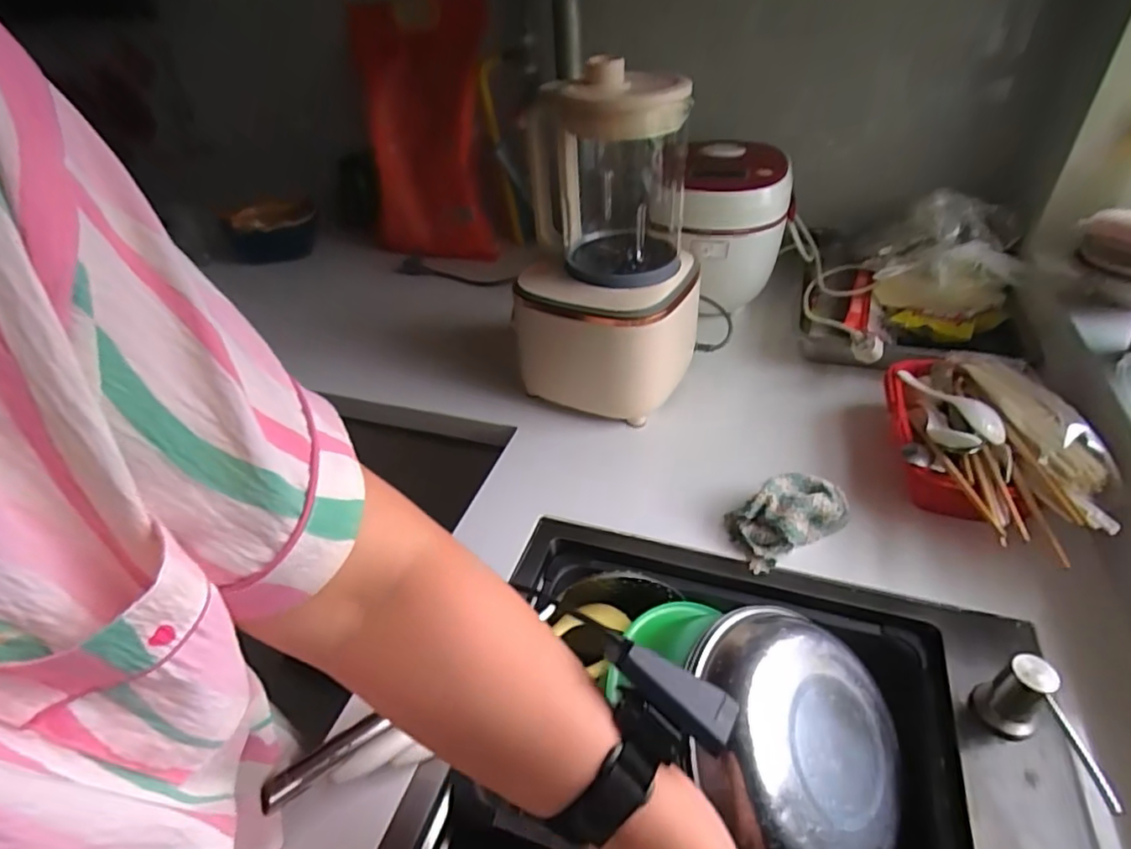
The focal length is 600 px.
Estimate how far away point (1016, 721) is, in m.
0.40
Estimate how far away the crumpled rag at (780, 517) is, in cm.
59.1
